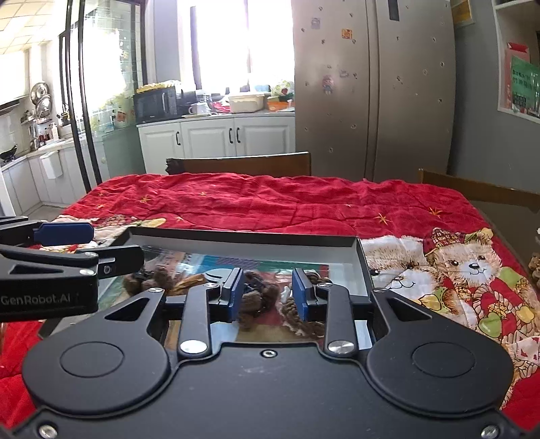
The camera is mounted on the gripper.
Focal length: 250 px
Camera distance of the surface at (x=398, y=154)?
1.21 meters.

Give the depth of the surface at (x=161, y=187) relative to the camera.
0.55 meters.

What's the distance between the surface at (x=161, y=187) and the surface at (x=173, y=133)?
1.48 meters.

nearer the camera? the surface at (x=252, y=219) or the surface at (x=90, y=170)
The surface at (x=252, y=219).

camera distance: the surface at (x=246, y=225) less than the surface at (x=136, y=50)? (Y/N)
Y.

